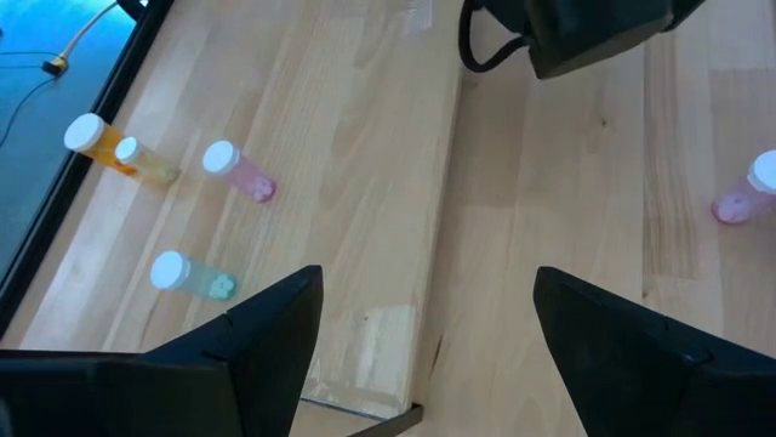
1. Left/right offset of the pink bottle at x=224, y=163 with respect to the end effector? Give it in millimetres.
Left by 135 mm
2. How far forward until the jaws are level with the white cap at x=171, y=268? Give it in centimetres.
~14.4 cm
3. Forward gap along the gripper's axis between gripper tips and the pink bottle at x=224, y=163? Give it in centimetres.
~19.1 cm
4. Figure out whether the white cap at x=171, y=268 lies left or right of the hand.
Left
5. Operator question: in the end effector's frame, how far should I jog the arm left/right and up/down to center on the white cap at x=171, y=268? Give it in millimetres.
Left by 161 mm / down by 66 mm
